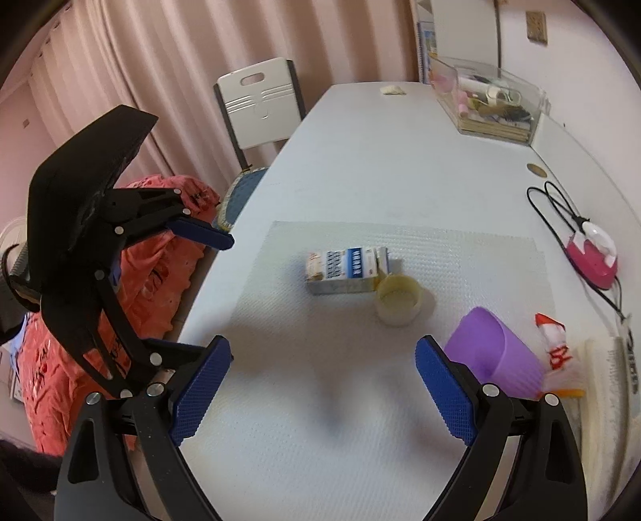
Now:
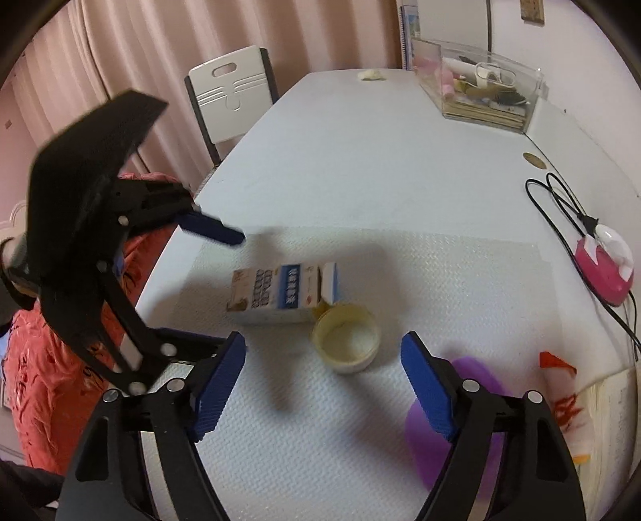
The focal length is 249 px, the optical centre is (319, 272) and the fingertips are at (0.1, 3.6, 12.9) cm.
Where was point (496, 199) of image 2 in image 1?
[502, 204]
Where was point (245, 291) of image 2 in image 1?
[320, 267]
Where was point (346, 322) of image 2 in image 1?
[397, 288]
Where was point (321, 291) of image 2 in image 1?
[379, 266]
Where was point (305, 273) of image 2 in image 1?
[366, 254]
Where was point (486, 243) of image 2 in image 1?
[493, 238]
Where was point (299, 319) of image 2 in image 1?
[360, 288]
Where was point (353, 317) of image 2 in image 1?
[401, 285]
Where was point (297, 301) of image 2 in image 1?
[362, 272]
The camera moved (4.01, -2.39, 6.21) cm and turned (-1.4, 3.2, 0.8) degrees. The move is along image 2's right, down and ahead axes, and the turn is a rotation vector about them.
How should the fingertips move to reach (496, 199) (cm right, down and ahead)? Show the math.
In image 1: (502, 204)
Lens distortion: too large to triangulate
Estimated depth ≈ 22.0 cm
Right of the camera ≈ 20.0 cm
Down from the camera ≈ -8.2 cm
From the fingertips = (right, down, depth) - fingertips = (20.0, -8.2, 22.0) - (0.1, 3.6, 12.9) = (19.9, -11.8, 9.1) cm
Between the fingers? no
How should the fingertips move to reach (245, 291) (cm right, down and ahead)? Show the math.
In image 1: (320, 267)
Lens distortion: small
Corrected for the turn = (320, 267) rotated by (1.4, -3.2, -0.8) degrees = (306, 261)
Disparity in x = 306 - 245 = 61 px
Pixels from centre = 306 - 319 = -13 px
Depth = (focal length × move right - pixels from centre × move ahead) / disparity = (249 × 4.01 - (-13) × 6.21) / 61 = (998.49 - (-80.73)) / 61 = 1079.22 / 61 = 17.7 cm
Right of the camera = (x - centre x) × depth / focal length = (245 - 319) × 17.7 / 249 = -5.3 cm
Down from the camera = (y - centre y) × depth / focal length = (291 - 272) × 17.7 / 249 = 1.4 cm
From the fingertips = (right, down, depth) - fingertips = (-5.3, 1.4, 17.7) - (0.1, 3.6, 12.9) = (-5.4, -2.2, 4.8) cm
Between the fingers? no
